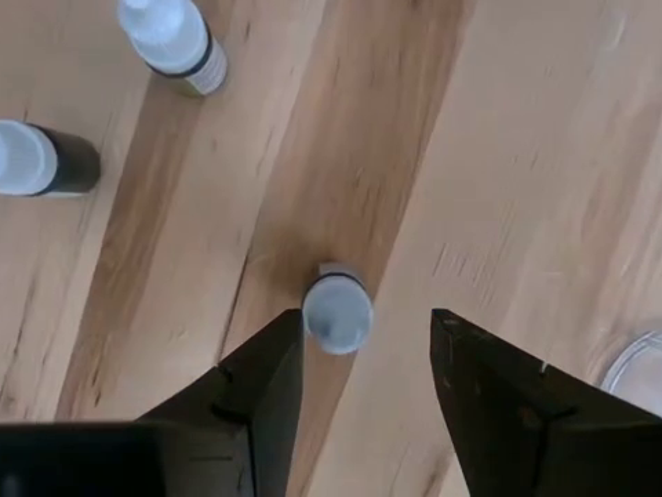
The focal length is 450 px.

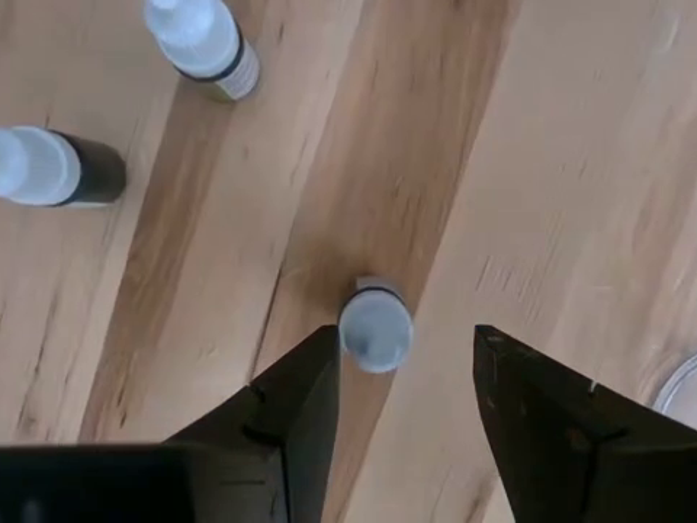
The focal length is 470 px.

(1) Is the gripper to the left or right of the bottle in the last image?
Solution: right
